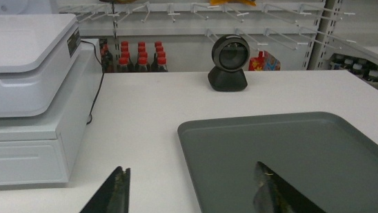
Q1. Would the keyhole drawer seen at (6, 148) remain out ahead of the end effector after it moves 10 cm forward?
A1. yes

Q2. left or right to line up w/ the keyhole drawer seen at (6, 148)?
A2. left

